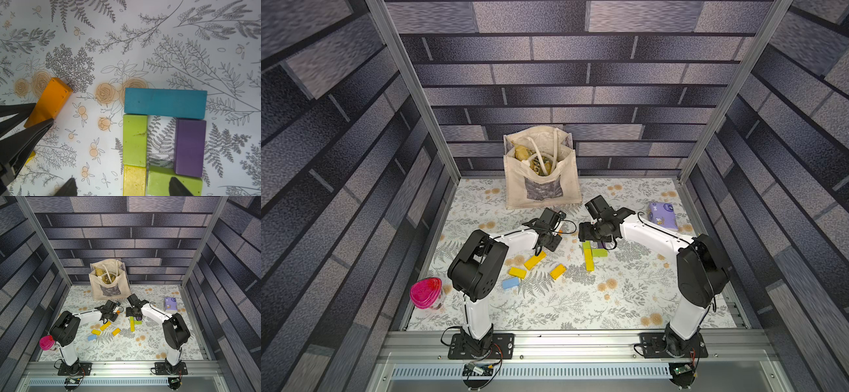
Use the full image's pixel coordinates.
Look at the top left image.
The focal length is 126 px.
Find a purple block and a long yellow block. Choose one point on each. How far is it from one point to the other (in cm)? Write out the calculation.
Purple block: pixel (190, 147), depth ≈ 14.1 cm
Long yellow block: pixel (134, 193), depth ≈ 16.1 cm
Difference in the image plane ≈ 8.6 cm
Depth difference = 16.1 - 14.1 = 2.0 cm
Total distance = sqrt(difference in the image plane^2 + depth difference^2) = sqrt(8.6^2 + 2.0^2) = 8.8 cm
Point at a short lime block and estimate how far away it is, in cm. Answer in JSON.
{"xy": [159, 182], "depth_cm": 15.1}
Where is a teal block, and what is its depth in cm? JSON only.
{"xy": [165, 102], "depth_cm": 14.3}
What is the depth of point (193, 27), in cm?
14.4
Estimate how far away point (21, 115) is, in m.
0.180
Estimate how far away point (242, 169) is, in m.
0.143
